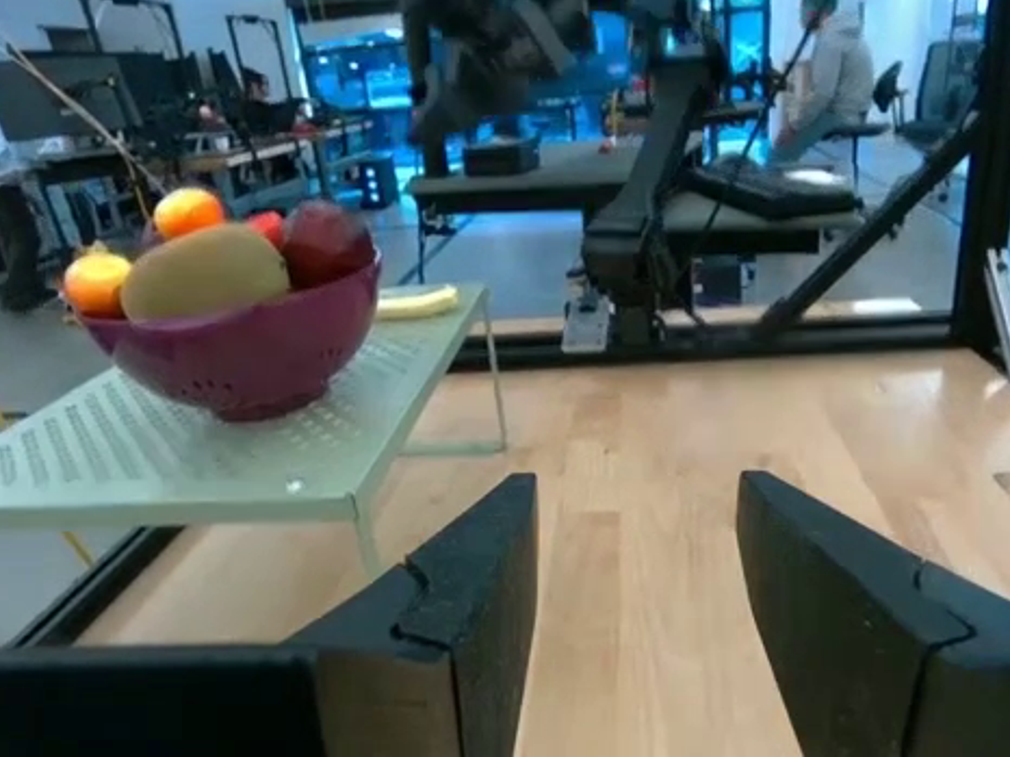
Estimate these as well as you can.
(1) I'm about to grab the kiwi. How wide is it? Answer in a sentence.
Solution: The real-world width of the kiwi is close to 3.6 cm.
